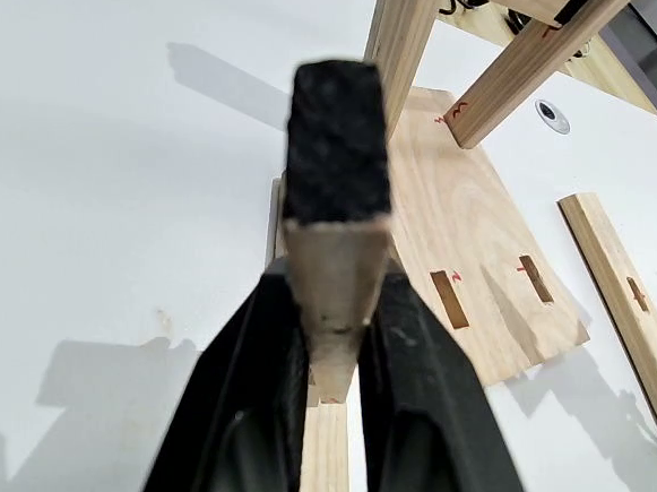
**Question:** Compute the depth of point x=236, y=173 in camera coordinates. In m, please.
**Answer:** Looks like 0.218 m.

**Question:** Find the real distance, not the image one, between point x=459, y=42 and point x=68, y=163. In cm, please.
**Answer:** It comes to 45.5 cm.

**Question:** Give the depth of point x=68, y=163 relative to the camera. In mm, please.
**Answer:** The camera is 180 mm from point x=68, y=163.

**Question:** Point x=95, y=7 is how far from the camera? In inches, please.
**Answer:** It's 9.2 in away.

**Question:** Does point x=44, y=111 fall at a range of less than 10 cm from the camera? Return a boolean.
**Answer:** False

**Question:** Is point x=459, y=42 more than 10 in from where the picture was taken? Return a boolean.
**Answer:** True

